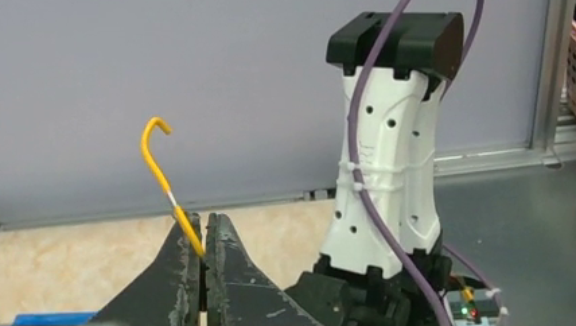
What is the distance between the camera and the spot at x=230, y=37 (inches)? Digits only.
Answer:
34.5
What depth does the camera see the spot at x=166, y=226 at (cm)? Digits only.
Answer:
98.4
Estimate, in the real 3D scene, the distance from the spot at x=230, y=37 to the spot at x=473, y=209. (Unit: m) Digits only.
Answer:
0.449
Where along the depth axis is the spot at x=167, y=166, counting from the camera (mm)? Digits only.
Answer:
1028
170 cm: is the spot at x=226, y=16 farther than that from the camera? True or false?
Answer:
false
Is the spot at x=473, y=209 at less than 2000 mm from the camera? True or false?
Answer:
true
